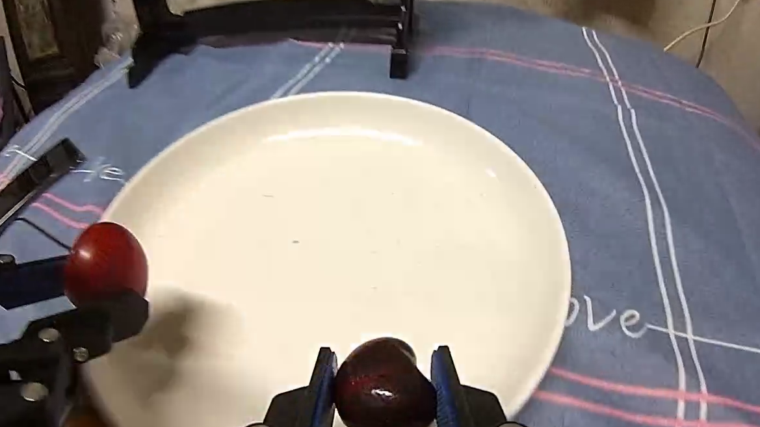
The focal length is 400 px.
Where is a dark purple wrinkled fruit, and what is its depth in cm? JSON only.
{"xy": [383, 398], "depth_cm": 9.8}
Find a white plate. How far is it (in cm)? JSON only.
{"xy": [300, 225], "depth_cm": 22.4}
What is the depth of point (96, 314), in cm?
11.0
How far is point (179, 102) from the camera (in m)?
0.333
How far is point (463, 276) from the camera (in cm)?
19.7
